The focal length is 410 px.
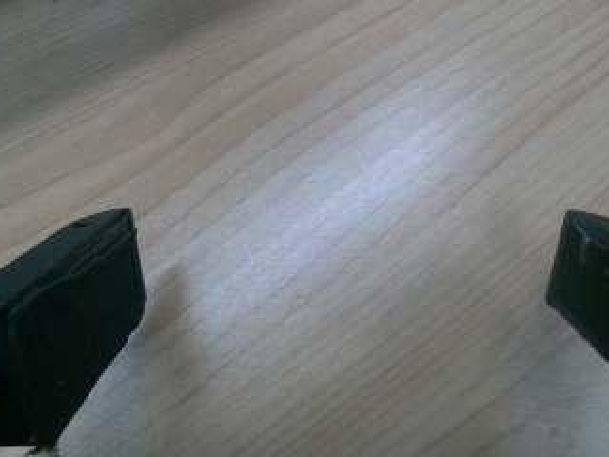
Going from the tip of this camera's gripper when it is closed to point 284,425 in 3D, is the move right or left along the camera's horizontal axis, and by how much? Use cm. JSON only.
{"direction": "left", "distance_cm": 1.9}

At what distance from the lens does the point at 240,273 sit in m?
0.110

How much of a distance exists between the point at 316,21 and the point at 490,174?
0.078 metres

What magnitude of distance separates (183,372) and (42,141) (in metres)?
0.081

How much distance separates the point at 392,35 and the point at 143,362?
0.127 metres

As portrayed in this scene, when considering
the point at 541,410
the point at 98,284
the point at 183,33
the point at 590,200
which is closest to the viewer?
the point at 98,284

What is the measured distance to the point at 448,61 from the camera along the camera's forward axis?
0.447 feet

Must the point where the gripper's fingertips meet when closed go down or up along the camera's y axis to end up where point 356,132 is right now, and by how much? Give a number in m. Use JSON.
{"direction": "up", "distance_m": 0.031}

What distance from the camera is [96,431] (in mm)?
96

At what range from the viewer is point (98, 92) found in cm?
13.1

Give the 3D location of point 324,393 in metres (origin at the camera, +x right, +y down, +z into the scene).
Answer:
(0.005, 0.040, 0.099)

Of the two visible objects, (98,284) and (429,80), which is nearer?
(98,284)

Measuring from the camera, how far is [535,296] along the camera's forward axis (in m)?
0.108

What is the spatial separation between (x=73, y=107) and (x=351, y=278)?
99 mm

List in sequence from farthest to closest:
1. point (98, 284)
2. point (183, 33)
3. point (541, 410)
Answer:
point (183, 33) > point (541, 410) > point (98, 284)

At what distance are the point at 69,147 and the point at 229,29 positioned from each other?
64mm

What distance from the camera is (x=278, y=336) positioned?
0.104 m

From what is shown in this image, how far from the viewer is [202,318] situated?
10.6 centimetres

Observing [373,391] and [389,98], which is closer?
[373,391]

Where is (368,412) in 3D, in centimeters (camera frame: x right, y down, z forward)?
(1.5, 4.4, 9.8)

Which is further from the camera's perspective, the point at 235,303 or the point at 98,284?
the point at 235,303

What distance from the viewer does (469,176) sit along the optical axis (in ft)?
0.396

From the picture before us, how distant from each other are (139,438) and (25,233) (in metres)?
0.063

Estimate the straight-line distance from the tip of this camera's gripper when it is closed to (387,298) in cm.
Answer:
1.8

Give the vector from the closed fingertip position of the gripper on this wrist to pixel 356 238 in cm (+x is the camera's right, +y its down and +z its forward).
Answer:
(0.0, 0.1, 0.3)

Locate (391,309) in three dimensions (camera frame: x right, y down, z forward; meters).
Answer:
(0.023, 0.021, 0.107)

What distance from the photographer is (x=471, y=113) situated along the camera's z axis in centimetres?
12.9
